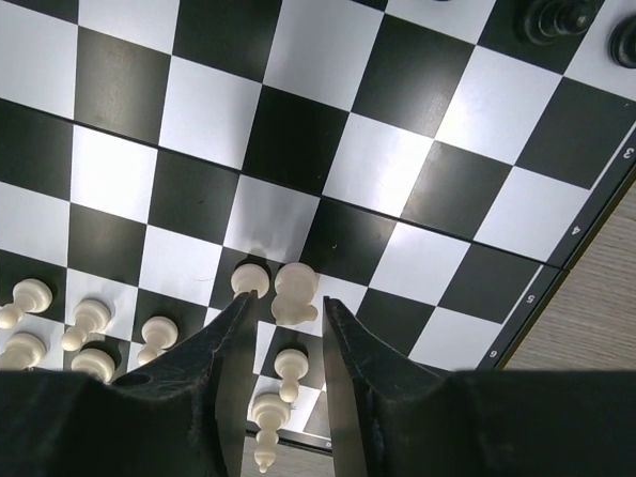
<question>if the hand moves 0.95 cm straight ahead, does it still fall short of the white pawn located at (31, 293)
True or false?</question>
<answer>True</answer>
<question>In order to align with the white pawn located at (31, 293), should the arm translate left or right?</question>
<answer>Left</answer>
